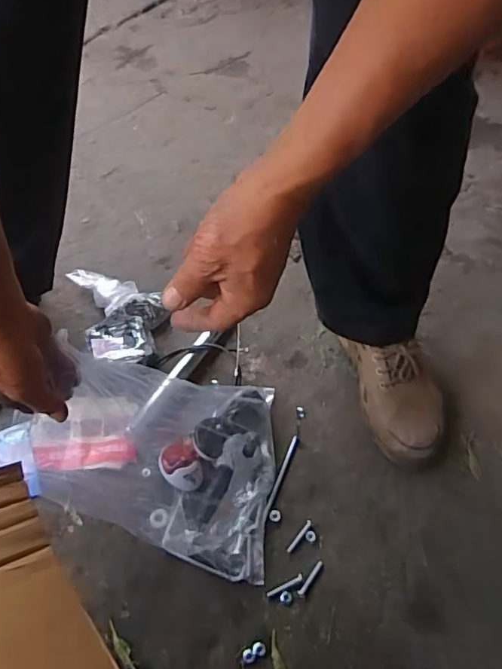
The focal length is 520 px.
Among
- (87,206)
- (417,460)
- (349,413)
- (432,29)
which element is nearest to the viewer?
(432,29)

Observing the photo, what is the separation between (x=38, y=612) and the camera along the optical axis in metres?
0.327

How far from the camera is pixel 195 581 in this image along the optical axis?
0.578 m

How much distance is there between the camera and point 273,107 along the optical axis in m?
1.167

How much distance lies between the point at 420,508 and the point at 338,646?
178 millimetres

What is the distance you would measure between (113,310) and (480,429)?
0.519 metres

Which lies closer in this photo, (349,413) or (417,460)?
(417,460)

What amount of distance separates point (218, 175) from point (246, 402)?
0.519m

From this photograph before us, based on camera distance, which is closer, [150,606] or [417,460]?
[150,606]

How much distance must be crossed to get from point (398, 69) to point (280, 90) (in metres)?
1.006

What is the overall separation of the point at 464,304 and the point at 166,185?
562mm

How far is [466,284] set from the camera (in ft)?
2.757

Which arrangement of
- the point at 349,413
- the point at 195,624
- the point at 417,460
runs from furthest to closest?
the point at 349,413, the point at 417,460, the point at 195,624

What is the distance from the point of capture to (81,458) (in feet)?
2.126

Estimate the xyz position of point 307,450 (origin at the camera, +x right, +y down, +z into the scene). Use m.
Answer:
(0.068, 0.144, 0.665)

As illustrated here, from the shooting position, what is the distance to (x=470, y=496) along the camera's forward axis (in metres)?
0.636

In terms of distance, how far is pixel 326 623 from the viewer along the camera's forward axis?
559 mm

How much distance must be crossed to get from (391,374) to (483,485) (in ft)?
0.545

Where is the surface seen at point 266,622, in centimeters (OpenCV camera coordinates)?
(1.3, 30.1, 55.3)

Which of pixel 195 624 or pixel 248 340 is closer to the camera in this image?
pixel 195 624

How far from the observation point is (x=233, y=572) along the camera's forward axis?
574 mm

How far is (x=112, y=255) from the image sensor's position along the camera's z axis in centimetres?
86.2

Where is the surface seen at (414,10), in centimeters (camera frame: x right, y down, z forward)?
(7.9, -16.0, 25.8)
